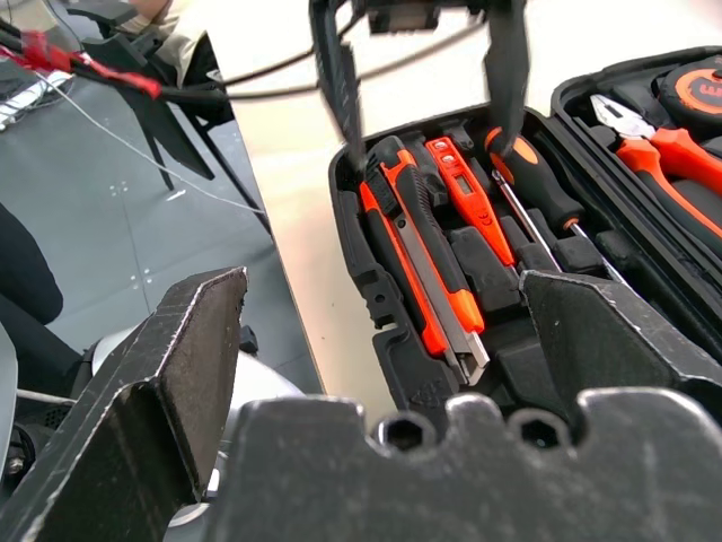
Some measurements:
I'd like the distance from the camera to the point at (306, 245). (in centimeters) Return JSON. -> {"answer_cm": 27.9}
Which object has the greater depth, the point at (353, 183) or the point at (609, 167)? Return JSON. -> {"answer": "point at (353, 183)"}
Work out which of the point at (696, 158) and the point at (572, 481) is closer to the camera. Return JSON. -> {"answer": "point at (572, 481)"}
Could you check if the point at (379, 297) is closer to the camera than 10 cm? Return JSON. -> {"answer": false}
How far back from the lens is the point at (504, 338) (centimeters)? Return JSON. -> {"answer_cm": 21.2}
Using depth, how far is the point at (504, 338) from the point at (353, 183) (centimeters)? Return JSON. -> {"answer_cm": 13.4}
